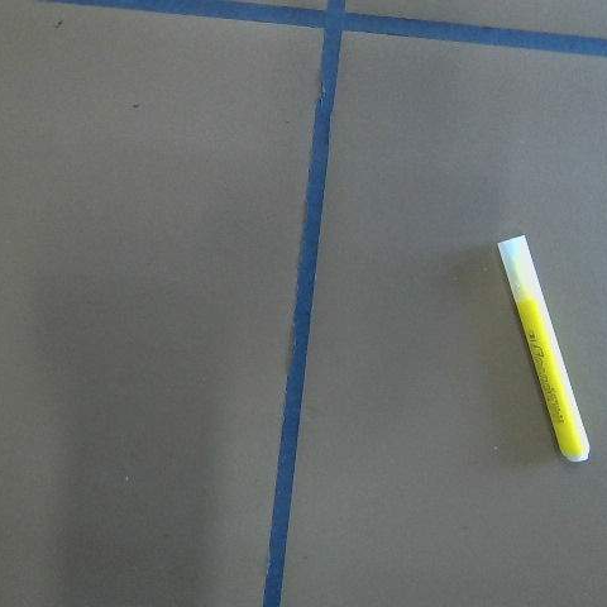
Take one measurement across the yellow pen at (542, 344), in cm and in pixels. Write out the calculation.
Actual span ≈ 13.1 cm
Edges: (511, 240), (578, 462)
Span in the image = √((578 − 511)² + (462 − 240)²) = 232 px
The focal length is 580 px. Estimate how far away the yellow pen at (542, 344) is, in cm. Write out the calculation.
Distance = focal length × actual span / span in the image = 580 × 13.1 / 232 = 32.8 cm
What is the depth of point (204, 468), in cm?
34.2
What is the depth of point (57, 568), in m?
0.34
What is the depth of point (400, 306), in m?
0.34
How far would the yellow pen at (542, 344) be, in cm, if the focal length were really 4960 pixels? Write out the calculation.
Distance = focal length × actual span / span in the image = 4960 × 13.1 / 232 = 280.1 cm
